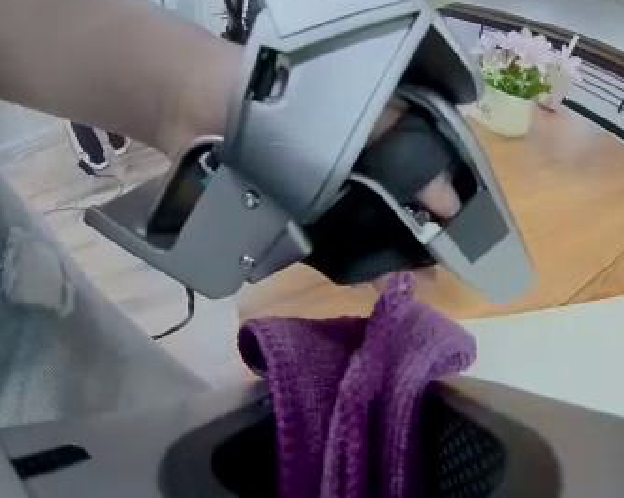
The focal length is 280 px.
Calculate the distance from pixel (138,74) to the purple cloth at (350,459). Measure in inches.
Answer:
6.4
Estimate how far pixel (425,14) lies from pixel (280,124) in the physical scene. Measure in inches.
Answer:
2.0
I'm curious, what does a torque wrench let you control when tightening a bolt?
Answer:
How much torque is applied
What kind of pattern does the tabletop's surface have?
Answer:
Wood grain
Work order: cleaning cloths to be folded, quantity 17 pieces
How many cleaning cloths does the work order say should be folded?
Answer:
The work order says 17 pieces should be folded.
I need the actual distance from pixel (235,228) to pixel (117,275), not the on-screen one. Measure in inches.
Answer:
59.8
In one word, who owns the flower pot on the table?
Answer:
Unknown
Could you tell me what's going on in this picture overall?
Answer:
A hand wearing a grey mechanical device is above a wooden table, seen from a camera on a gripper. A purple cloth hangs in front of the camera, and a pot of pale pink flowers stands on the table. Someone's feet are visible on the floor in the background.
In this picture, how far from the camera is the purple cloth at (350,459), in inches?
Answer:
2.6
